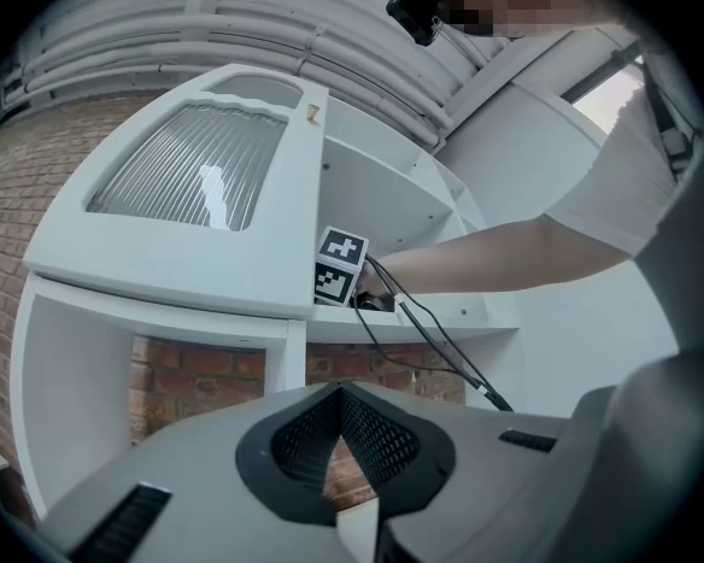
the surface at <403, 158> depth from viewpoint (centimetres) ... 61.1
closer to camera (the surface at <422, 206> vs the surface at <179, 357>) ... surface at <179, 357>
nearer to lens (the surface at <441, 301> / the surface at <259, 138>) ... surface at <259, 138>
sensor-to-surface at <480, 405> distance (centimetres) ... 52.2
d(the surface at <403, 158>, the surface at <441, 301>) (centimetres) ... 54.1
the surface at <477, 347> camera distance (centimetres) ... 59.3
the surface at <477, 347> to the surface at <259, 138> straight line (centimetres) ... 84.4
